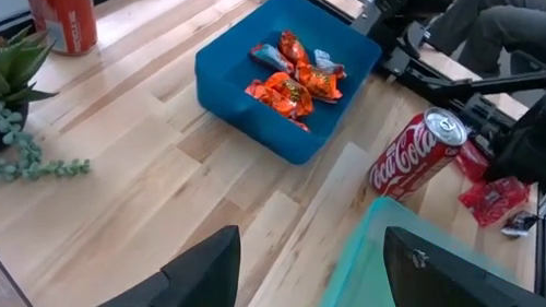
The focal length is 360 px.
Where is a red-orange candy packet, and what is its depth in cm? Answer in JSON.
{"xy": [280, 82], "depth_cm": 49.1}
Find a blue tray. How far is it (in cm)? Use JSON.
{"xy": [217, 63], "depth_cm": 47.6}
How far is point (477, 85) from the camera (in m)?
0.592
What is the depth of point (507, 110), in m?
0.678
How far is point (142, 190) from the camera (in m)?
0.375
